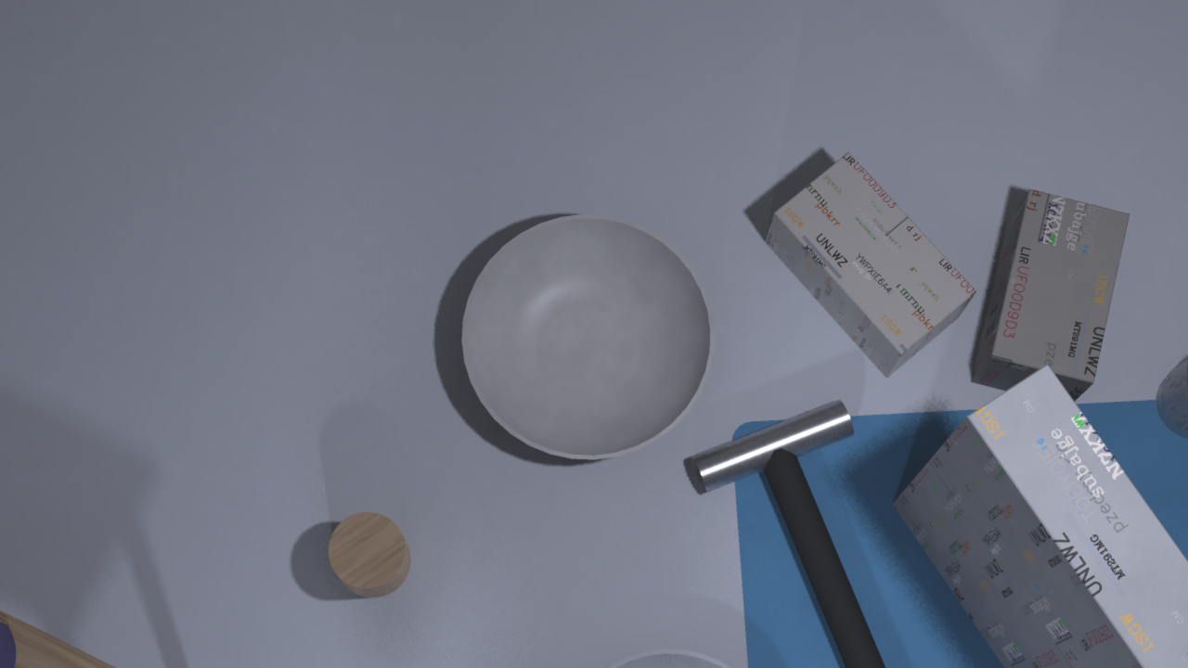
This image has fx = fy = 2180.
The distance between the lens and the bowl at 587,337 is 153cm.
Relative to the camera, the cylinder at 369,554 sits at a depth of 144cm.
Seen from the camera, the box at 1052,292 lies at a depth of 146cm.
From the viewpoint of this photo, the hammer at 801,513 is 148cm away.
